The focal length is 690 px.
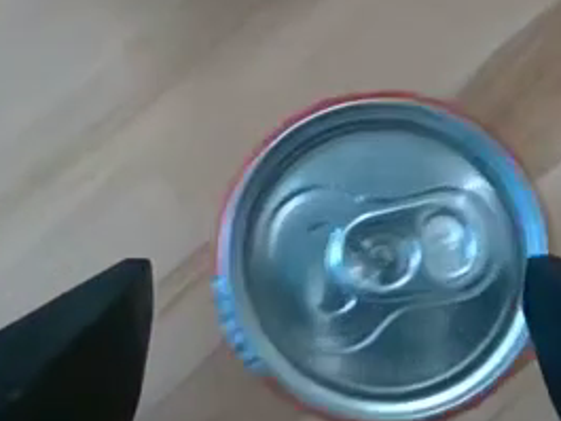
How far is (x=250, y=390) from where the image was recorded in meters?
0.241

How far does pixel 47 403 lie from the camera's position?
0.231ft

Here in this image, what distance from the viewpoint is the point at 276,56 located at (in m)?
0.247

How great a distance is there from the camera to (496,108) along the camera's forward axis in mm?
237

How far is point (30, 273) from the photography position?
252 millimetres

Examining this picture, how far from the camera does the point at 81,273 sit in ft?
0.821

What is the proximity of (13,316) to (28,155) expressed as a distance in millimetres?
59

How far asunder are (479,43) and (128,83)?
0.421 ft

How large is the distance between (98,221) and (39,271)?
0.029m

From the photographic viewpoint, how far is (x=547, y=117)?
0.235 meters

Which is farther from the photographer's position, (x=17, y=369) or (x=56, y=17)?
(x=56, y=17)

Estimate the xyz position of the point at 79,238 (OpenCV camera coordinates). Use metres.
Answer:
(-0.073, 0.010, 0.251)

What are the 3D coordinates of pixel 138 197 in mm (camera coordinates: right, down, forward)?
(-52, -5, 250)

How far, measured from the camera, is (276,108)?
0.807 ft

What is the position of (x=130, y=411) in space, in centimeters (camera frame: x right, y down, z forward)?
(-2.1, 2.8, 9.8)

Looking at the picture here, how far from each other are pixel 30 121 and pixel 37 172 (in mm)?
20

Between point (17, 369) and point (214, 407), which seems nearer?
point (17, 369)

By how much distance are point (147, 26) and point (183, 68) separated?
22 mm

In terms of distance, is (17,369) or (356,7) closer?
(17,369)

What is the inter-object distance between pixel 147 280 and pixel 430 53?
0.168 meters

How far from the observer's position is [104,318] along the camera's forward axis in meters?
0.084
